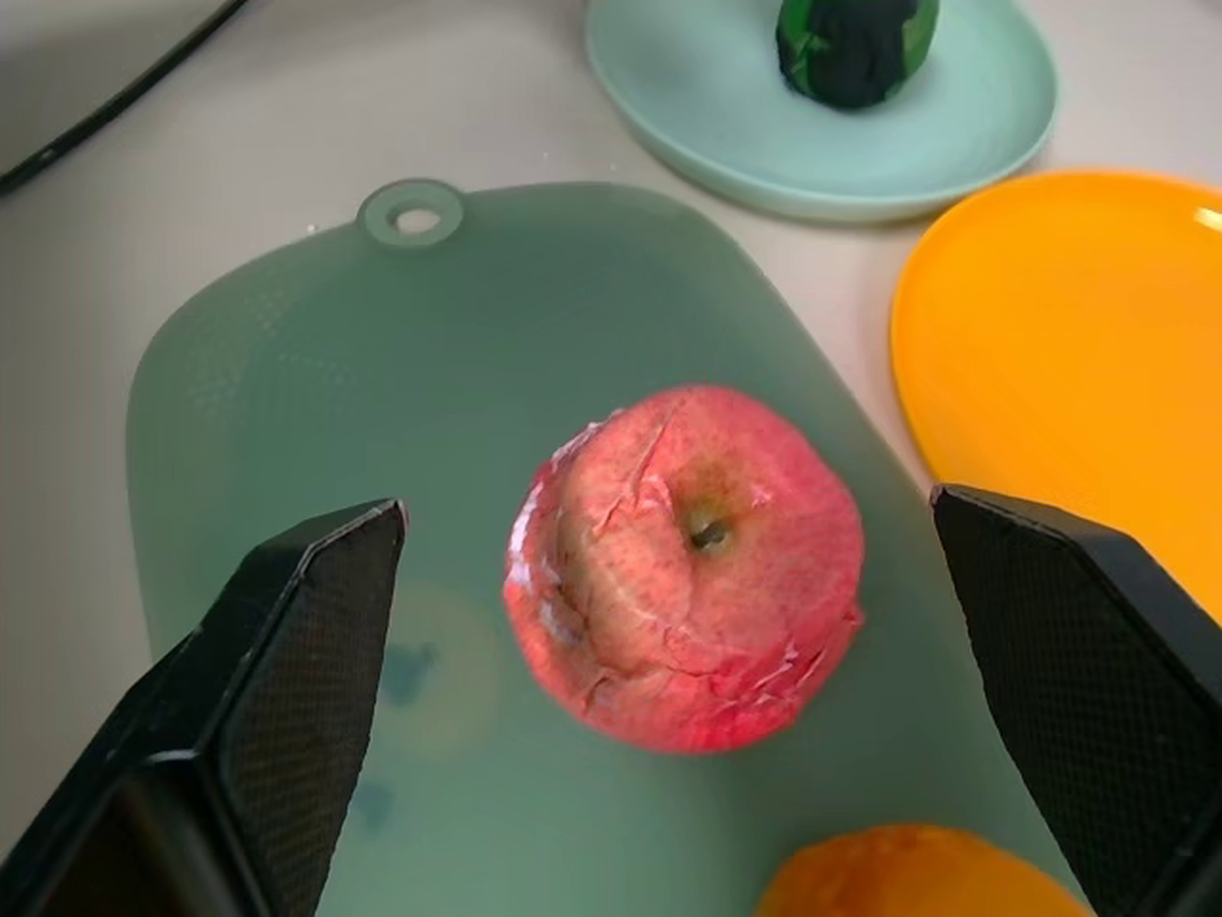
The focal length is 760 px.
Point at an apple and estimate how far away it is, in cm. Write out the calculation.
Position in the image: (686, 564)
Edges: (560, 701), (812, 448)
Apparent size = √((812 - 560)² + (701 - 448)²) = 357 px
True size ≈ 7.7 cm
Depth = focal length × true size / apparent size = 760 × 7.7 / 357 = 16.4 cm
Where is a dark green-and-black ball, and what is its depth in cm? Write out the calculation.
Position in the image: (854, 41)
Edges: (779, 56), (925, 56)
Apparent size = 925 - 779 = 146 px
True size ≈ 6.0 cm
Depth = focal length × true size / apparent size = 760 × 6.0 / 146 = 31.2 cm
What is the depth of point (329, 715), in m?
0.074
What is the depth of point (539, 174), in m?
0.290
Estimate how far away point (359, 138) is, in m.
0.294
